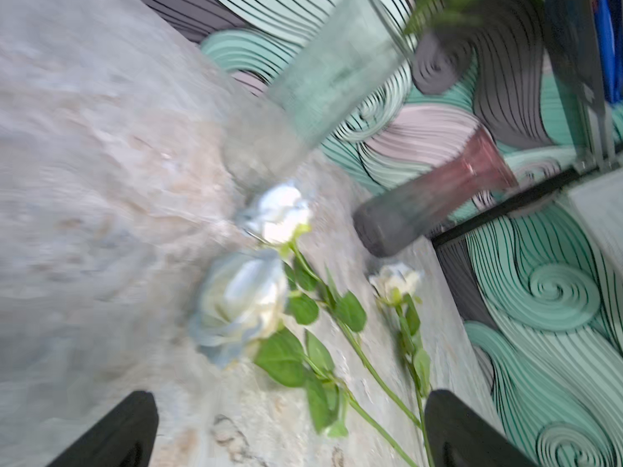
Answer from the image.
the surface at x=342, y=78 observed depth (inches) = 9.8
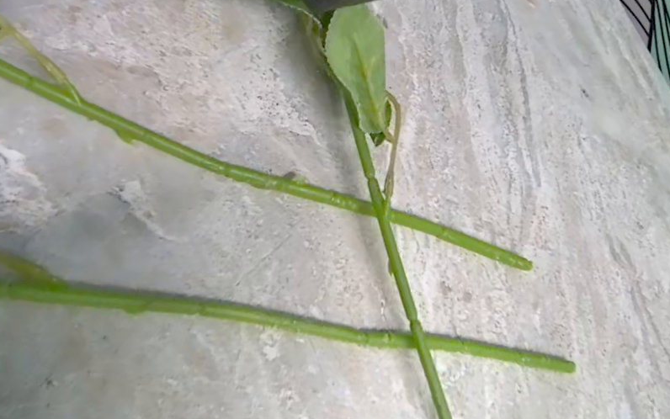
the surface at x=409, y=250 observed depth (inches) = 10.2
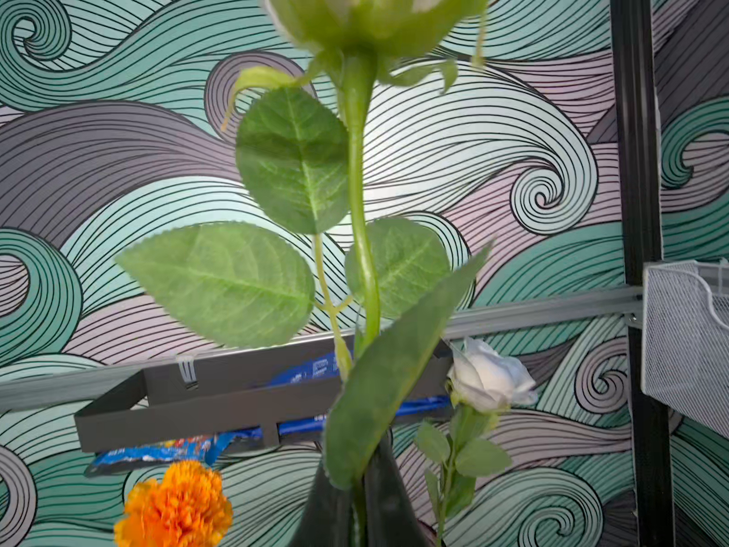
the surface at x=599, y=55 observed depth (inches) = 17.9
